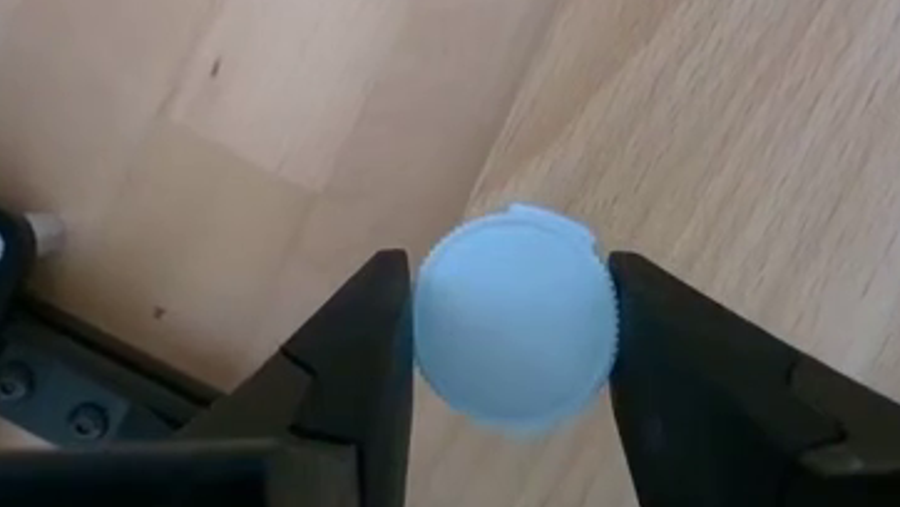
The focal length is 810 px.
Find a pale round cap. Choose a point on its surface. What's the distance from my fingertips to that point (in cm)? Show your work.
Where the fingertips would meet: pixel (511, 295), depth ≈ 11.0 cm
Pale round cap: pixel (513, 321), depth ≈ 10.3 cm
Ahead = object depth - fingertip depth = 10.3 - 11.0 = -0.7 cm
Right of the fingertips ≈ 0.0 cm
Down from the fingertips ≈ 0.2 cm
Distance = √(ahead² + right² + down²) = √((-0.7)² + 0.0² + 0.2²) = 0.7 cm
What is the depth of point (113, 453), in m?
0.036
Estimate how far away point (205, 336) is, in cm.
21.1
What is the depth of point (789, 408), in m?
0.064
